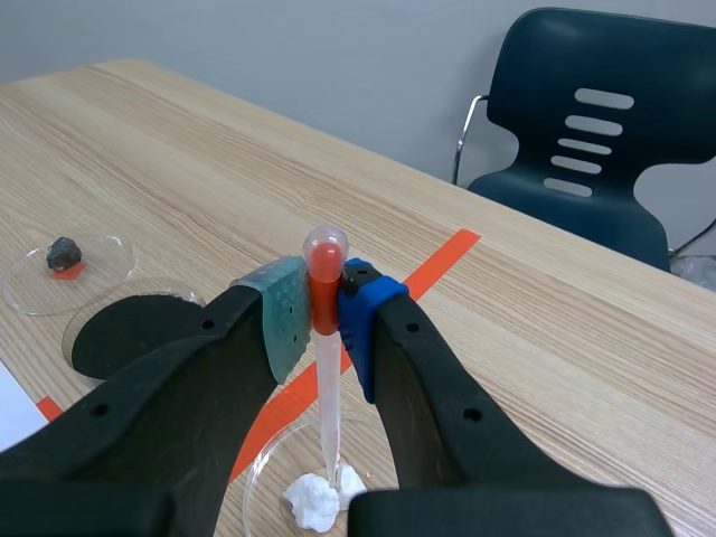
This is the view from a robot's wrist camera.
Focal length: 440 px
Question: How far back from the lens is the spot at (192, 370) in millimeters? Number only.
Answer: 74

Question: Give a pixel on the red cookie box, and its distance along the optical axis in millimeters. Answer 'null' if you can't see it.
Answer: null

Question: Who is nearer to the camera, the spot at (435, 357) or the orange-red bulb? Answer 'null' if you can't see it.
Answer: spot at (435, 357)

